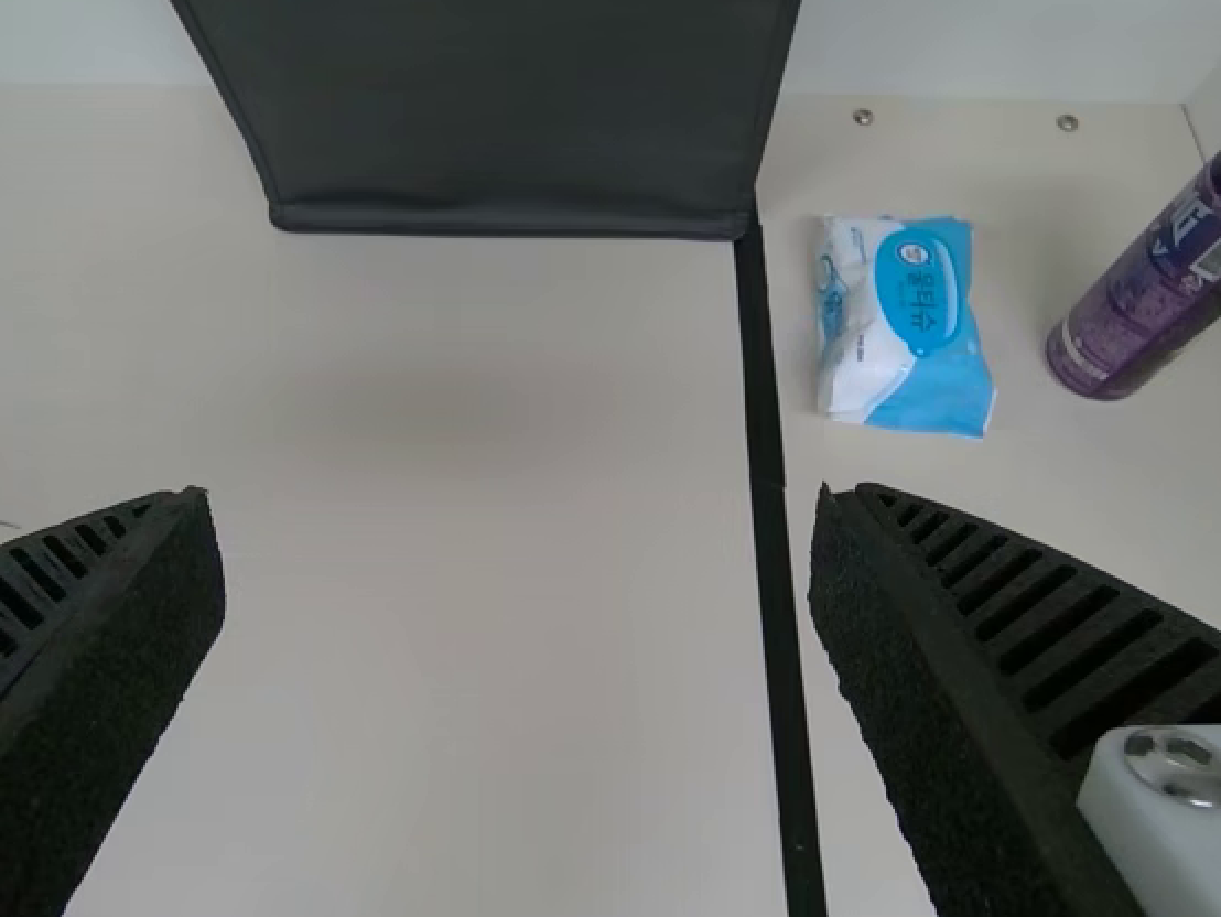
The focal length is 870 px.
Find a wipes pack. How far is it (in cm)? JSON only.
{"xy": [902, 367], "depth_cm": 44.8}
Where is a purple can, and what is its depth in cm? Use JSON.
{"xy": [1206, 256], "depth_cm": 38.8}
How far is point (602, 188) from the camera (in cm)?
51.8
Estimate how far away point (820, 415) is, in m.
0.493
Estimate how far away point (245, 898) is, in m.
0.384
